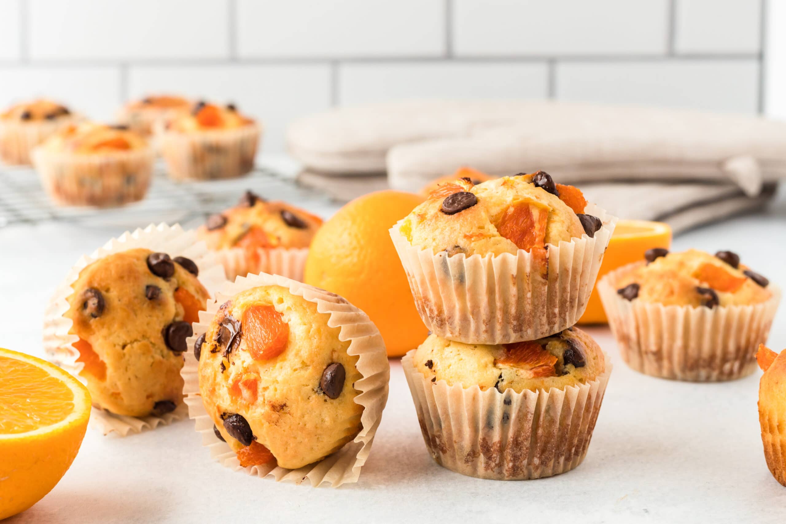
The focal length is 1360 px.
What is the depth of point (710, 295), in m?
0.530
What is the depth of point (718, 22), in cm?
111.1
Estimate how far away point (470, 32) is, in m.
1.141
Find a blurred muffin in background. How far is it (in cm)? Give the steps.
Pixel: (95, 166)
Opposite edges: (34, 163), (152, 167)
Size in pixels = sqrt((152 - 34)^2 + (167 - 163)^2) = 118 px
Physical size ≈ 7.4 cm
Depth = focal length * physical size / size in pixels = 1360 * 7.4 / 118 = 85.3 cm
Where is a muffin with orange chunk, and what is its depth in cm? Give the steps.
Pixel: (502, 258)
Opposite edges: (405, 269), (608, 243)
Size in pixels = sqrt((608 - 405)^2 + (269 - 243)^2) = 205 px
Physical size ≈ 6.6 cm
Depth = focal length * physical size / size in pixels = 1360 * 6.6 / 205 = 43.8 cm
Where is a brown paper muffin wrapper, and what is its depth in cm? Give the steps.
Pixel: (504, 287)
Opposite edges: (415, 298), (596, 277)
Size in pixels = sqrt((596 - 415)^2 + (298 - 277)^2) = 182 px
Physical size ≈ 5.9 cm
Depth = focal length * physical size / size in pixels = 1360 * 5.9 / 182 = 44.1 cm
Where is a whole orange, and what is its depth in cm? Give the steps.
Pixel: (369, 266)
Opposite edges: (347, 203), (399, 356)
Size in pixels = sqrt((399 - 347)^2 + (356 - 203)^2) = 162 px
Physical size ≈ 6.5 cm
Depth = focal length * physical size / size in pixels = 1360 * 6.5 / 162 = 54.6 cm
